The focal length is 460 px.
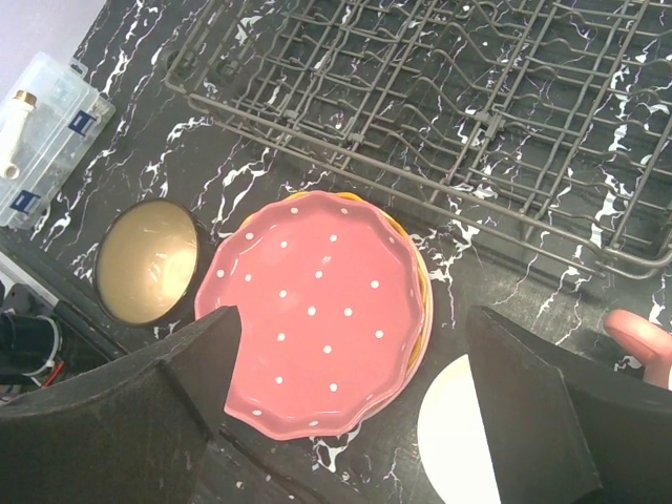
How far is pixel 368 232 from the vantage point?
37.4cm

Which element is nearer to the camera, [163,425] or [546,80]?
[163,425]

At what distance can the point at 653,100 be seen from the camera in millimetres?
363

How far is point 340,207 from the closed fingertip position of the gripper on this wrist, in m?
0.239

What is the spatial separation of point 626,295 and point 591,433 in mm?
324

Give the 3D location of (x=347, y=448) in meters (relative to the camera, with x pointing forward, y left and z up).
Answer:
(0.384, -0.010, -0.167)

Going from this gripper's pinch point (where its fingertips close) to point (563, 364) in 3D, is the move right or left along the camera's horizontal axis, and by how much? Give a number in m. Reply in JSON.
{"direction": "right", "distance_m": 0.040}

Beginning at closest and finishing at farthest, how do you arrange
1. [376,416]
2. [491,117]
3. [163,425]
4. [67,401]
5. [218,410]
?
[67,401] → [163,425] → [218,410] → [376,416] → [491,117]

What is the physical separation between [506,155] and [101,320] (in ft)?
1.510

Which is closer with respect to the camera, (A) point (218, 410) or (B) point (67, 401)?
(B) point (67, 401)

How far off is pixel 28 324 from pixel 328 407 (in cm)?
35.3

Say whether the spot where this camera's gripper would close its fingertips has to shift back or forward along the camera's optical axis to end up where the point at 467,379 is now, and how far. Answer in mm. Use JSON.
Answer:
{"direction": "forward", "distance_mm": 153}

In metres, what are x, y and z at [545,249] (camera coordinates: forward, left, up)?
(0.366, -0.173, 0.002)

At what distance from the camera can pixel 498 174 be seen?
395 millimetres

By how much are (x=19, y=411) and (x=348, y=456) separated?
1.165ft

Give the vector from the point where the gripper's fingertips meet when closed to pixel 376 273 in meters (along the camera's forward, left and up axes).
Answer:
(0.213, -0.027, 0.003)

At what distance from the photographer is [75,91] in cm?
56.5

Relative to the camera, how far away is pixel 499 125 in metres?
0.404

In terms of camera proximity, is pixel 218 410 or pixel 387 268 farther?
pixel 387 268

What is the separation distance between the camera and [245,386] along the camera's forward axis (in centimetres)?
37.0

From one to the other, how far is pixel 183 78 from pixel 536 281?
468 millimetres

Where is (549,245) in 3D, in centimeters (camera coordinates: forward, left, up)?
(36.5, -17.6, 0.6)

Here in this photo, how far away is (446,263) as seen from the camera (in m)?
0.392

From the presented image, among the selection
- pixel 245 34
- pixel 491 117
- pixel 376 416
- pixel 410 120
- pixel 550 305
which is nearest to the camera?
pixel 550 305

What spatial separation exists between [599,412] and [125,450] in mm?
77

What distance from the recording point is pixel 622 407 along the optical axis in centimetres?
6.2

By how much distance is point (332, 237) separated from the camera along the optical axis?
0.385 m
